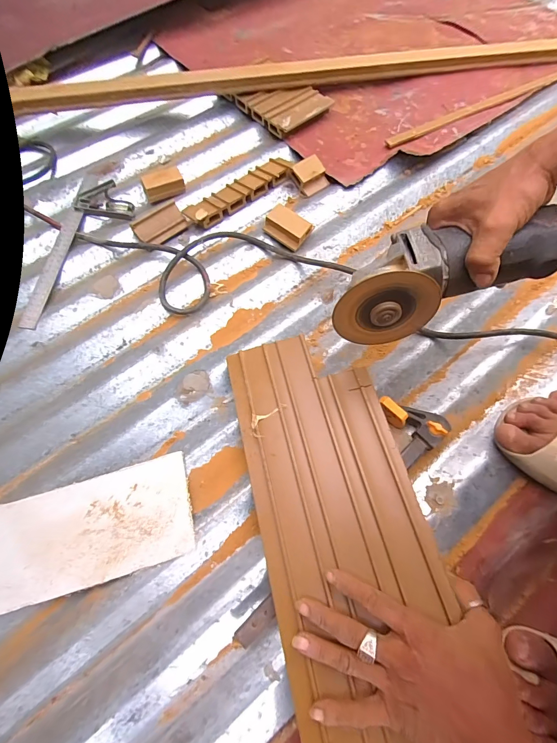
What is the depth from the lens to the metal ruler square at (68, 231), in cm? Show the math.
Opposite edges: (129, 203), (19, 327)
Actual span across the view ≈ 26.8 cm
Apparent span = √((129 − 19)² + (327 − 203)²) = 166 px
Focal length ≈ 350 px
Distance = focal length × actual span ÷ apparent span = 350 × 26.8 ÷ 166 = 56.5 cm
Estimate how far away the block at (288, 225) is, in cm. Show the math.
Opposite edges: (267, 213), (305, 240)
Actual span across the view ≈ 7.6 cm
Apparent span = √((305 − 267)² + (240 − 213)²) = 47 px
Distance = focal length × actual span ÷ apparent span = 350 × 7.6 ÷ 47 = 56.6 cm
